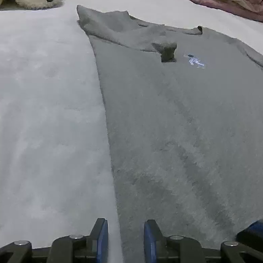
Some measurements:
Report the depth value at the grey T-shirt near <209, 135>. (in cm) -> It's roughly 26.3 centimeters from the lens.
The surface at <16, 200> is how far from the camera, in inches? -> I'd say 6.5 inches.
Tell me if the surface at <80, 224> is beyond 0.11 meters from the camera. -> Yep
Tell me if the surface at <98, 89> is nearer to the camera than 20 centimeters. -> Nope
